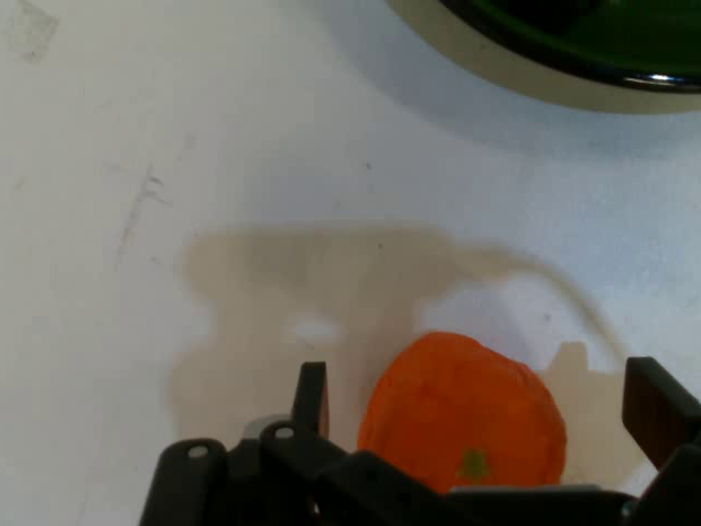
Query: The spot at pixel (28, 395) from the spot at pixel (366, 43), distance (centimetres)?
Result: 17.7 centimetres.
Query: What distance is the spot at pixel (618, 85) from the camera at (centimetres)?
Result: 19.9 centimetres.
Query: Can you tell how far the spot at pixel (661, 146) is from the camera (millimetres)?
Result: 223 millimetres.
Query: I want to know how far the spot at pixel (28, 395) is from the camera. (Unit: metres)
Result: 0.248 metres.
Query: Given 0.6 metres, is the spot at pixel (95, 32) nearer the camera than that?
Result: Yes.
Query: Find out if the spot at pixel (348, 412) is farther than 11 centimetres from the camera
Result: Yes.
